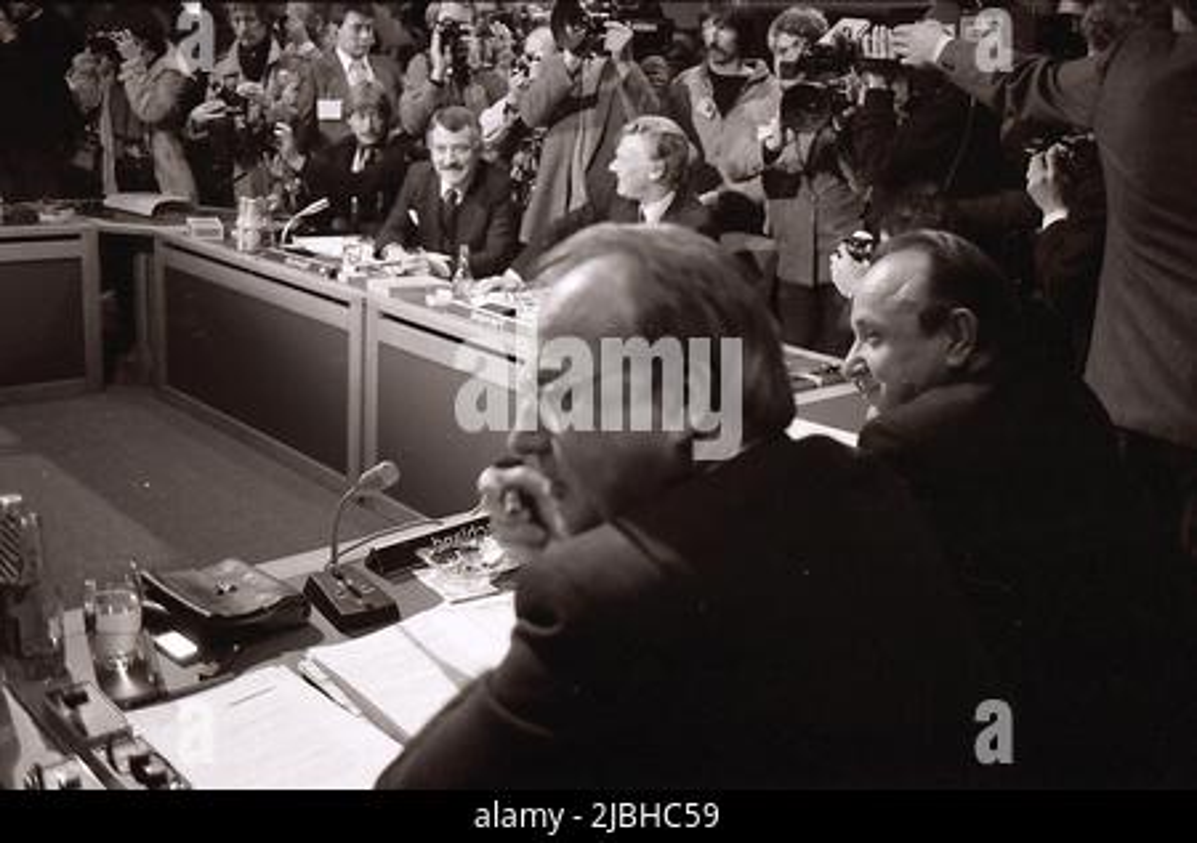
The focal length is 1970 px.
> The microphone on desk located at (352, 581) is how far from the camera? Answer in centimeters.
Around 250.7 cm
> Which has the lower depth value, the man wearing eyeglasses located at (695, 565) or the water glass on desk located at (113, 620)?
The man wearing eyeglasses
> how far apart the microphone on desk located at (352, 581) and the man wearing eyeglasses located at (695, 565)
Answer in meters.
Around 0.898 m
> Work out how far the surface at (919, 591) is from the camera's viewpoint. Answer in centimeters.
Around 183.5 cm
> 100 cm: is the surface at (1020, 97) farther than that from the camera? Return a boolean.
True
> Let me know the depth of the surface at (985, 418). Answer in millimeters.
Around 2334 mm
